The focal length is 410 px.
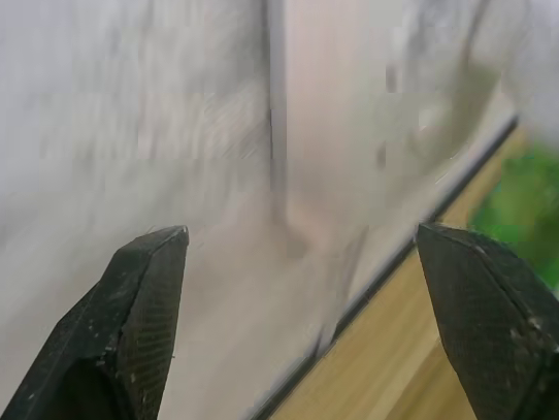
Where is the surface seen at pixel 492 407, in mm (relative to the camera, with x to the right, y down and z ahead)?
(37, 34, 71)

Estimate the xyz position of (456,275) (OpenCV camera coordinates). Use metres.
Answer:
(0.036, 0.013, 0.083)

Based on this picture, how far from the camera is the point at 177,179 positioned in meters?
0.113

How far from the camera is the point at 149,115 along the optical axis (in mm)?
99

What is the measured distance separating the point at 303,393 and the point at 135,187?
22.6cm

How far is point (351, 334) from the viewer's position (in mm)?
307

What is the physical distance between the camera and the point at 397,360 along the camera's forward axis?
0.290 metres

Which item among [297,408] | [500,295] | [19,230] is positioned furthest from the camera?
[297,408]

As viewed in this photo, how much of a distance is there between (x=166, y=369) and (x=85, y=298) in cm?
2.3

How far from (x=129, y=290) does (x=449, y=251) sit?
64 mm

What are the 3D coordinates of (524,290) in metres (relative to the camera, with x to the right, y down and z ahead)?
(0.040, 0.013, 0.067)

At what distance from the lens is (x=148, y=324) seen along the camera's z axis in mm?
71

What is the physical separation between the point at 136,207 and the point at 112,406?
0.189 feet

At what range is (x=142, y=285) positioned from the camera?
7.0 cm

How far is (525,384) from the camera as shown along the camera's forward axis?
63 mm

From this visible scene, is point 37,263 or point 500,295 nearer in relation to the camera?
point 500,295

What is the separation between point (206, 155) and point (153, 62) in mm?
31

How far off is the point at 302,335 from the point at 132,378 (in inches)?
9.91

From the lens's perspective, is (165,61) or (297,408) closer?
(165,61)

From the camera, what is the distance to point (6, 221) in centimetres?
8.8

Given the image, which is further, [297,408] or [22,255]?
[297,408]

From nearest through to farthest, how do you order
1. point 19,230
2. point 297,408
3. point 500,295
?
point 500,295
point 19,230
point 297,408

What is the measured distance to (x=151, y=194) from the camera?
0.109 m
